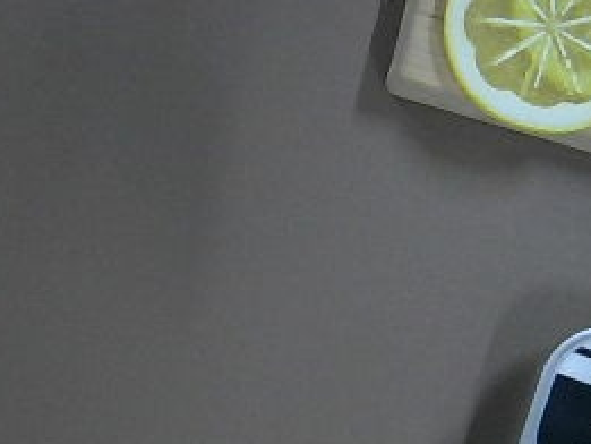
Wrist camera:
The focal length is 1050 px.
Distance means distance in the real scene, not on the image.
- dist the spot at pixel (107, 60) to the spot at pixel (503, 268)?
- 13 cm
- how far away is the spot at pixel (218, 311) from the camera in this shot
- 30 cm
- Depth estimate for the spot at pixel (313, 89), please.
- 32 cm
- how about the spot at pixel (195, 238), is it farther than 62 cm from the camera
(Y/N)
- N
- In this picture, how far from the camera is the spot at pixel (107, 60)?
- 31 cm
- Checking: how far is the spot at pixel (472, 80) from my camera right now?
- 30 cm
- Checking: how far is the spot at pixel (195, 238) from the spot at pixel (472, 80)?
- 9 cm
